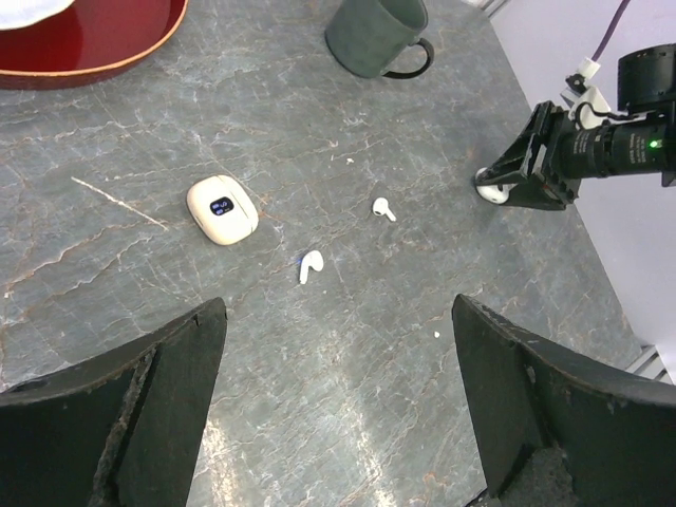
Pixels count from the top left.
Relative to the gripper's fingertips, the more distant of the small pale stemmed plastic earbud at pixel x=381, y=206 and the white earbud at pixel x=313, y=259 is the small pale stemmed plastic earbud.
With respect to the small pale stemmed plastic earbud at pixel x=381, y=206, the white charging case at pixel x=222, y=208 is positioned to the left in the frame.
